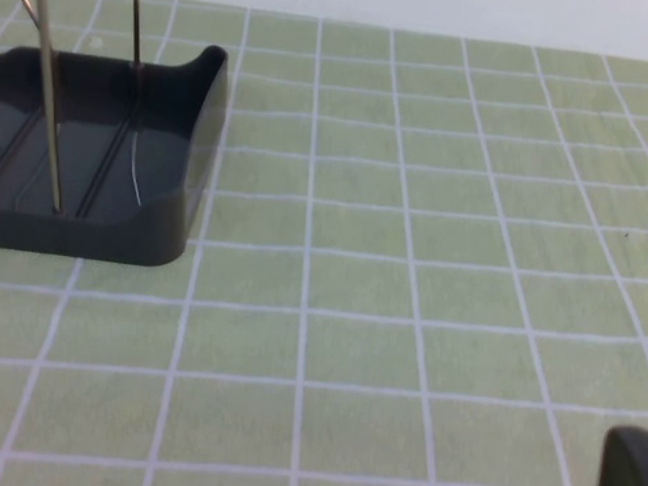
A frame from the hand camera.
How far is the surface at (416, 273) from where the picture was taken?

Approximately 37.1 centimetres.

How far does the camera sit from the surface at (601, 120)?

Approximately 49.9 centimetres.

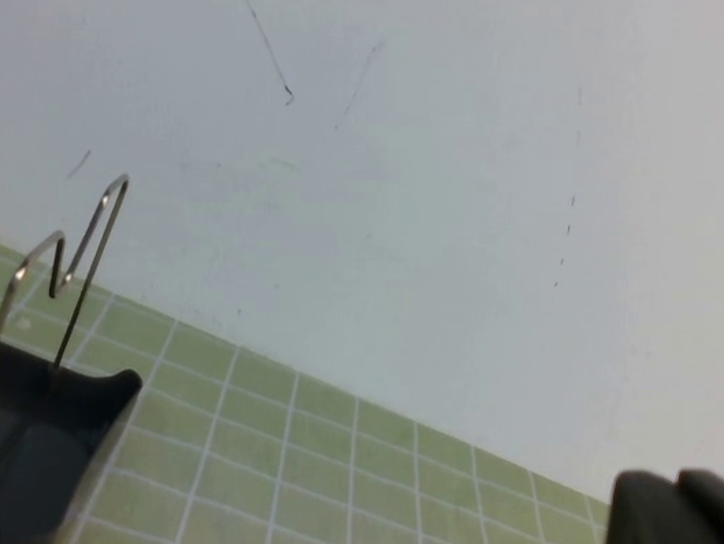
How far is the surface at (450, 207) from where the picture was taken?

Approximately 57.0 centimetres.

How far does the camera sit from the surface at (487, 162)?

Approximately 55.7 centimetres.

